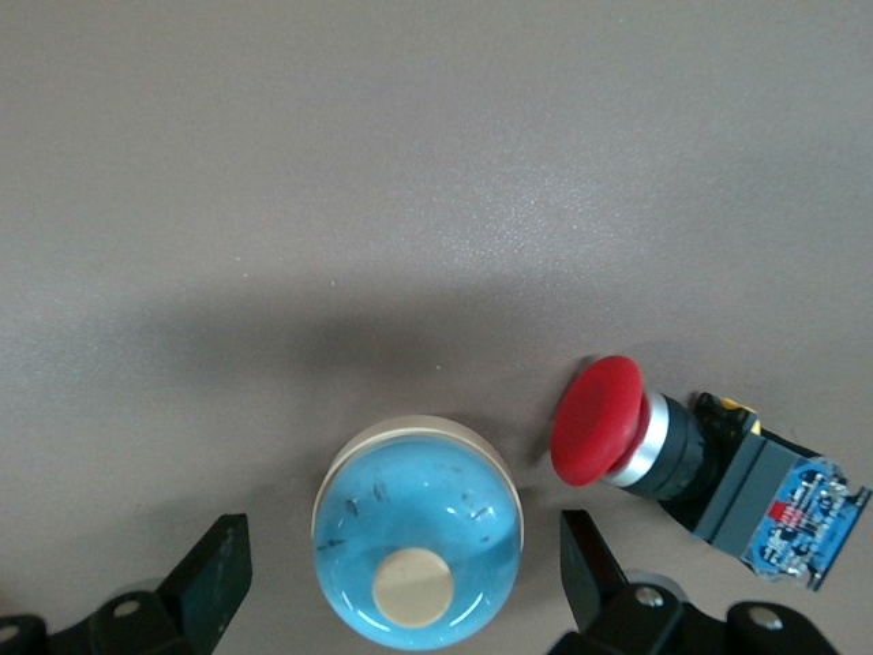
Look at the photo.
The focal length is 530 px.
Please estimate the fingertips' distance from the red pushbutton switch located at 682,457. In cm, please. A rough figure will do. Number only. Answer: 8
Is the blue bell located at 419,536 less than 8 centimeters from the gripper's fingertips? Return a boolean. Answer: true
